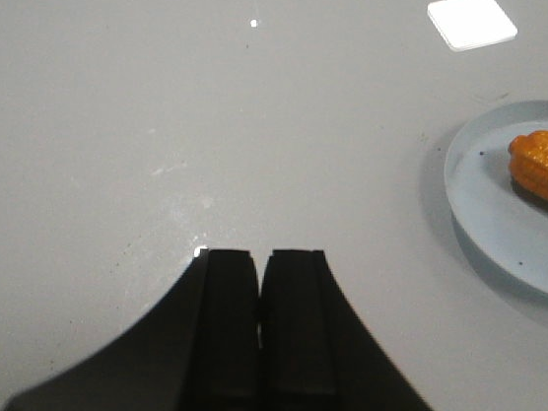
The surface at x=71, y=202 is how far from the camera in centimetres? No need to be exact. Tell me briefly.
The surface at x=71, y=202 has a depth from the camera of 42cm.
How far away from the viewer does the surface at x=205, y=344 sit in centimetres? No need to be exact. Tell me briefly.
The camera sees the surface at x=205, y=344 at a depth of 8cm.
The surface at x=396, y=384 vs the surface at x=307, y=70: is the first one farther from the camera?
No
